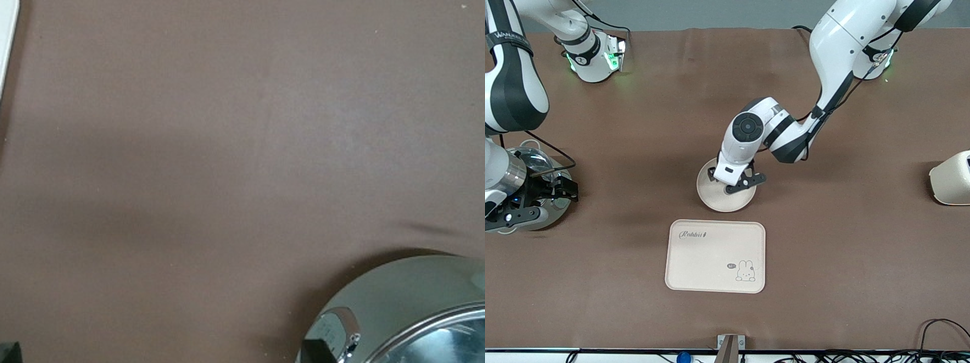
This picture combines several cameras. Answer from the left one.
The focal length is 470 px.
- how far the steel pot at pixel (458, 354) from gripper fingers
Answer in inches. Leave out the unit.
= 14.0
